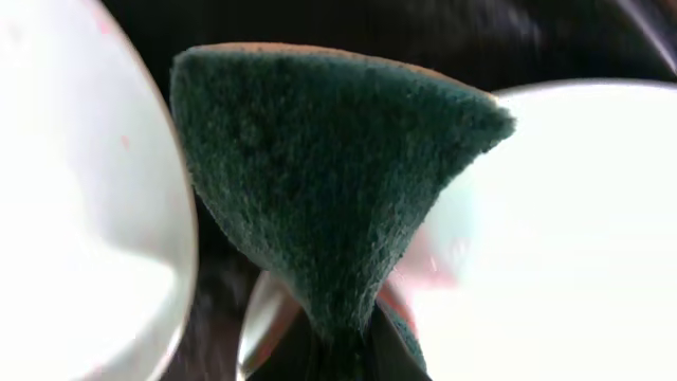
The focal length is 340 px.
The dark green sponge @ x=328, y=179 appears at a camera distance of 7 cm.
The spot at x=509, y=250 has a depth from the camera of 11 cm.
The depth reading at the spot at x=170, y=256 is 11 cm.
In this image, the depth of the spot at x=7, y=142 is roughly 10 cm.
